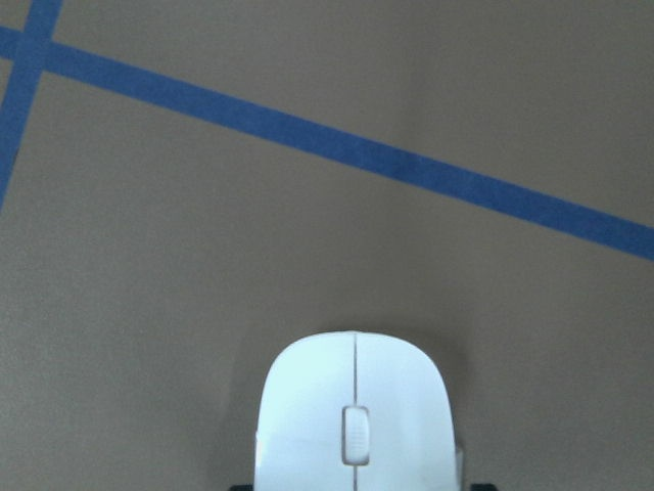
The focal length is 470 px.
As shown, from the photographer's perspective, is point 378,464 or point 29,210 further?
point 29,210

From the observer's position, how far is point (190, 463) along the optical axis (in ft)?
0.551

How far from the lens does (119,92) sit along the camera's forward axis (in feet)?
0.546

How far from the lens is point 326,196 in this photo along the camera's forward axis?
0.163 meters

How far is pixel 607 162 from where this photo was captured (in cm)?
16.1

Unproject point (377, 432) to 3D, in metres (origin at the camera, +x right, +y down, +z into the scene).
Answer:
(0.016, 0.058, 0.150)

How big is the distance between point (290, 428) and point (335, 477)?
2.0 centimetres

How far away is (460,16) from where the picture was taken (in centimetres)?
16.0

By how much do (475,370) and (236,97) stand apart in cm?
12.6

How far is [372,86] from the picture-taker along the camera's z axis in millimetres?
162

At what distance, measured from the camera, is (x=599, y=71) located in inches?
6.31

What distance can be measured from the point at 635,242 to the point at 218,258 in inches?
5.63

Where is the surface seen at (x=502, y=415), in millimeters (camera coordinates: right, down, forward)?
(61, 58, 164)

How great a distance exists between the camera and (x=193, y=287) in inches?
6.60

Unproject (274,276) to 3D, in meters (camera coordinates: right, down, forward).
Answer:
(-0.018, 0.010, 0.165)

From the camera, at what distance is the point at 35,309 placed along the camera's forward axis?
6.66 inches

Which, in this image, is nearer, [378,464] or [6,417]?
[378,464]

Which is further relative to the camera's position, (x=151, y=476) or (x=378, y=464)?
(x=151, y=476)

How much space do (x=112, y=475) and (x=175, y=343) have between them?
2.08 inches

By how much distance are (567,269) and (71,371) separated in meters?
0.177
